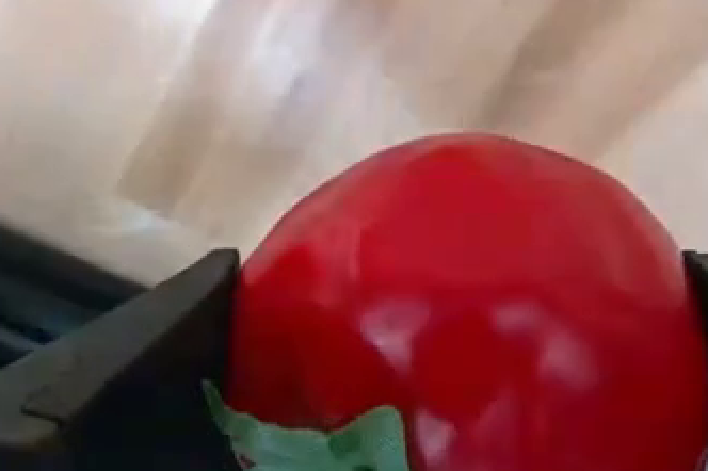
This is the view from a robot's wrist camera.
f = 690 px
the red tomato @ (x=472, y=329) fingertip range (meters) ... 0.033
